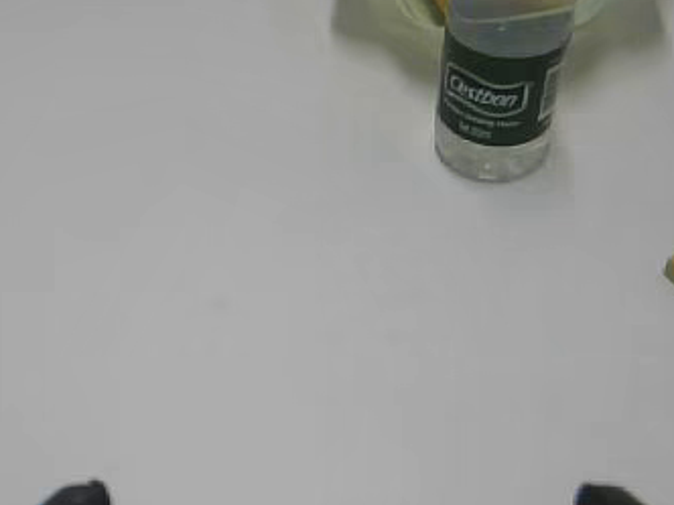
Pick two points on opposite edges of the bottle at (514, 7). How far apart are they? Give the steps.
Actual size ≈ 5.6 cm
Edges: (448, 1), (573, 14)
Size in the image = sqrt((573 - 448)^2 + (14 - 1)^2) = 126 px
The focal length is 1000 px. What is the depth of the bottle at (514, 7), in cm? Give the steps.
Depth = focal length * actual size / size in the image = 1000 * 5.6 / 126 = 44.4 cm
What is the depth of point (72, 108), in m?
0.546
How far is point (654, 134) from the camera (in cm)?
52.7
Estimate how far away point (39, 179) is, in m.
0.509
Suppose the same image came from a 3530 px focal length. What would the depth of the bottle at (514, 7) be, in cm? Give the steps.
Depth = focal length * actual size / size in the image = 3530 * 5.6 / 126 = 156.9 cm
